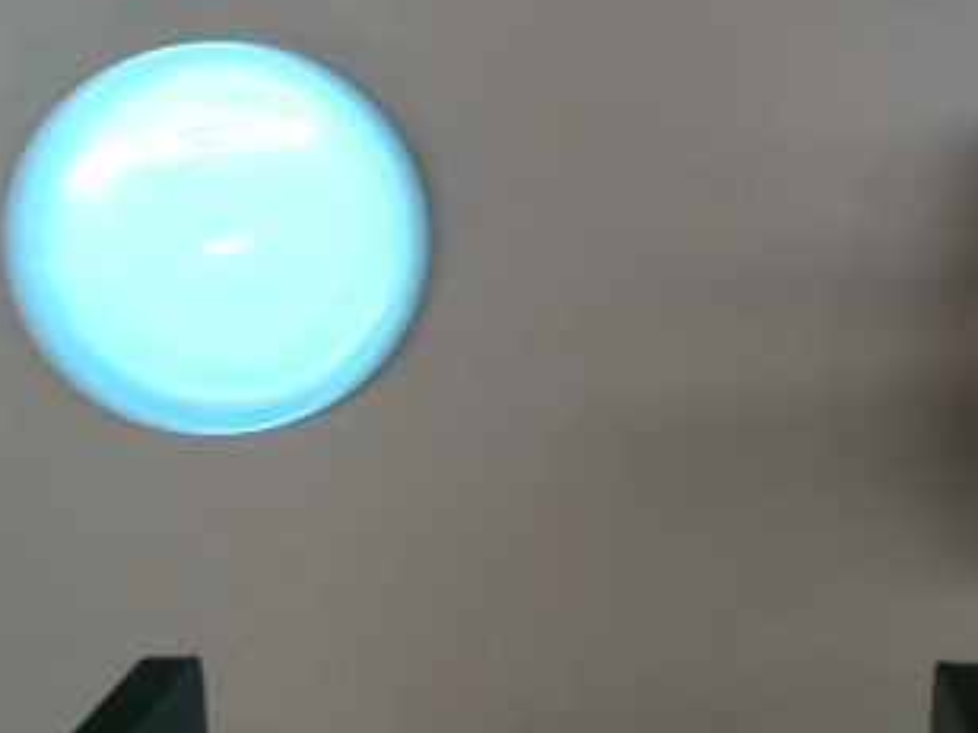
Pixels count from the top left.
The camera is 61.8 centimeters above the table.
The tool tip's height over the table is 45.7 centimeters.
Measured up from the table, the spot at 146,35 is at 0.0 centimeters.
